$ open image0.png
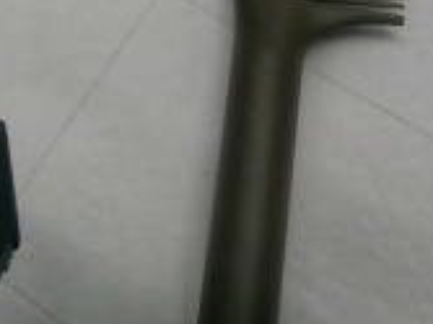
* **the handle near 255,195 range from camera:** 13.8 cm
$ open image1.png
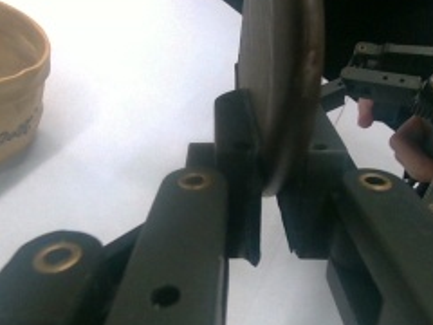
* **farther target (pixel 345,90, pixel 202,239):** pixel 345,90
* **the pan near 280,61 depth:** 7.4 cm
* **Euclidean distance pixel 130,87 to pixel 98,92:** 3.2 cm
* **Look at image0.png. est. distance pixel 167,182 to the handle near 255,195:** 2.8 cm
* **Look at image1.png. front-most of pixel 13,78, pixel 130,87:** pixel 13,78
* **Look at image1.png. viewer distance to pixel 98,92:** 33.6 cm
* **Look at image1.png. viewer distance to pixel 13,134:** 24.2 cm
